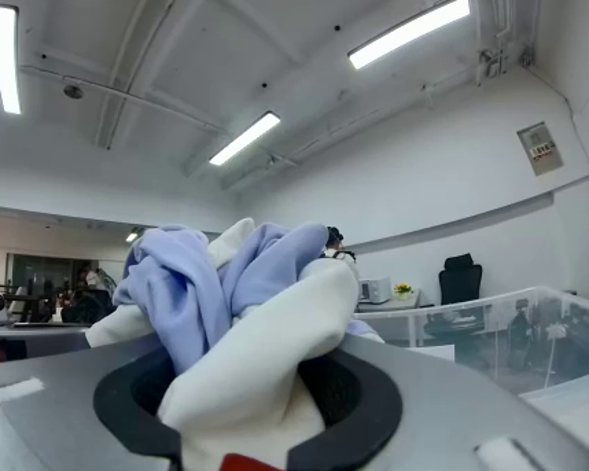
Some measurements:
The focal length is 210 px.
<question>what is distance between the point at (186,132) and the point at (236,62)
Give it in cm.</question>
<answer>138.9 centimetres</answer>
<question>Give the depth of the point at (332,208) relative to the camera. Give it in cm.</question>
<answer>318.0 centimetres</answer>
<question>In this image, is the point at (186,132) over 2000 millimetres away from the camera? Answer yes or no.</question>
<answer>Yes</answer>
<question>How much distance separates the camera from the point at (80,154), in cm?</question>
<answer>189.7 centimetres</answer>
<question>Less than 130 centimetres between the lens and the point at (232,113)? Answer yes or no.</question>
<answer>No</answer>
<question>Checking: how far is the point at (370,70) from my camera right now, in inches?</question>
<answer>80.5 inches</answer>
